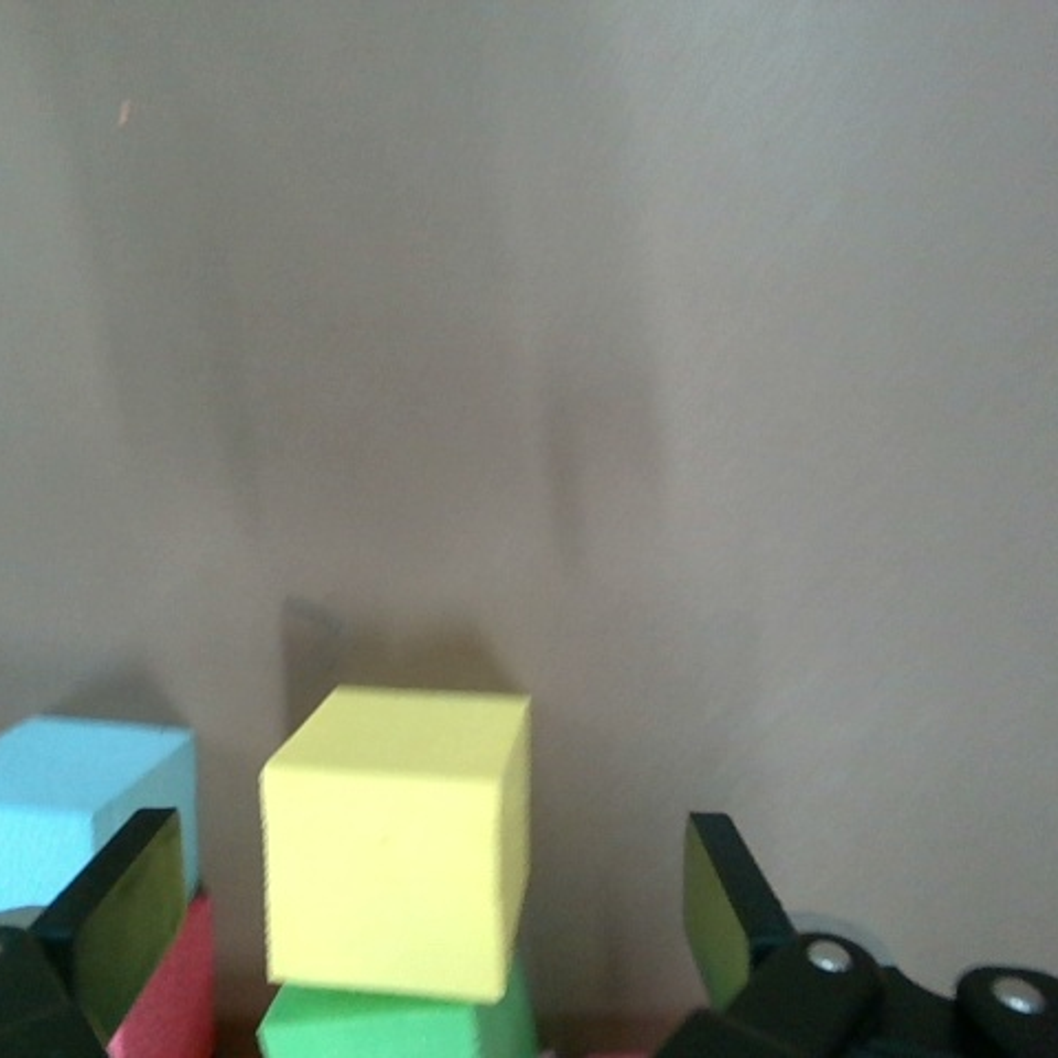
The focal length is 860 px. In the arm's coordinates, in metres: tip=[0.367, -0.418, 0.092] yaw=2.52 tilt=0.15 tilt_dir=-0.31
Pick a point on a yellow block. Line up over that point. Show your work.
Yellow block: at (395, 799)
Where the gripper would land: (464, 786)
Gap right in the picture ≈ -0.015 m
Gap up in the picture ≈ -0.002 m
Picture right, in the arm's axes = (cos(yaw), sin(yaw)) = (cos(2.52), sin(2.52)) = (-0.813, 0.582)
Picture up, in the arm's axes = (-sin(yaw), cos(yaw)) = (-0.582, -0.813)
Move = gap right * picture right + gap up * picture up = -0.015 * (-0.813, 0.582) + (-0.002) * (-0.582, -0.813) = (0.013, -0.007) m
Target = tip + move = (0.367, -0.418) + (0.013, -0.007) = (0.380, -0.425) m
Length of the move = sqrt(0.013^2 + (-0.007)^2) = 0.015 m
Lined up before the move (within 0.02 m)? 0.015 < 0.02, so yes
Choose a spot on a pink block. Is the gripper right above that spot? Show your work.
Pink block: at (168, 1023)
Where the gripper would land: (464, 786)
Gap right in the picture ≈ -0.103 m
Gap up in the picture ≈ -0.102 m
Picture right, in the arm's axes = (cos(yaw), sin(yaw)) = (cos(2.52), sin(2.52)) = (-0.813, 0.582)
Picture up, in the arm's axes = (-sin(yaw), cos(yaw)) = (-0.582, -0.813)
Move = gap right * picture right + gap up * picture up = -0.103 * (-0.813, 0.582) + (-0.102) * (-0.582, -0.813) = (0.143, 0.023) m
Target = tip + move = (0.367, -0.418) + (0.143, 0.023) = (0.510, -0.395) m
Length of the move = sqrt(0.143^2 + 0.023^2) = 0.145 m
Lined up (within 0.02 m)? 0.145 >= 0.02, so no
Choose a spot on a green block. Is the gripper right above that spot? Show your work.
Green block: at (311, 1023)
Where the gripper would land: (464, 786)
Gap right in the picture ≈ -0.039 m
Gap up in the picture ≈ -0.062 m
Picture right, in the arm's axes = (cos(yaw), sin(yaw)) = (cos(2.52), sin(2.52)) = (-0.813, 0.582)
Picture up, in the arm's axes = (-sin(yaw), cos(yaw)) = (-0.582, -0.813)
Move = gap right * picture right + gap up * picture up = -0.039 * (-0.813, 0.582) + (-0.062) * (-0.582, -0.813) = (0.068, 0.028) m
Target = tip + move = (0.367, -0.418) + (0.068, 0.028) = (0.435, -0.390) m
Length of the move = sqrt(0.068^2 + 0.028^2) = 0.074 m
Lined up (within 0.02 m)? 0.074 >= 0.02, so no
